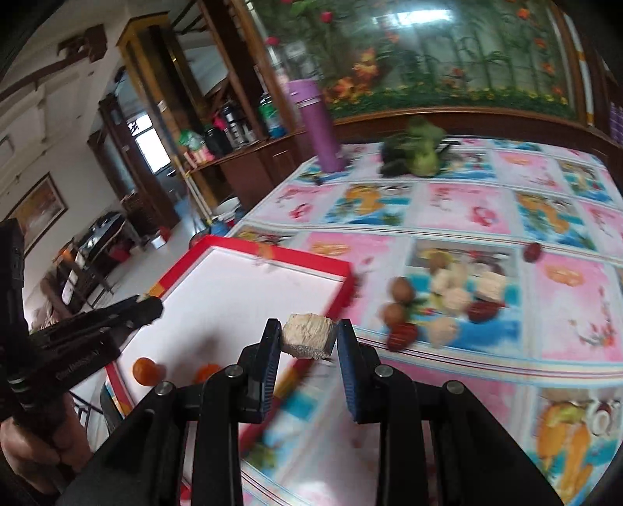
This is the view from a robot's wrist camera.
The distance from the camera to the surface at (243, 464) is 132 mm.
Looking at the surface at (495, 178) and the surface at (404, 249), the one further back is the surface at (495, 178).
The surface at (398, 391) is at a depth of 67 mm.
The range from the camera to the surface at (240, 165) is 1488 mm.
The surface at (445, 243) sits 235 mm from the camera.
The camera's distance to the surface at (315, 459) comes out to 126 mm.
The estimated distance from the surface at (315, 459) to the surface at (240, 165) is 1648 mm.
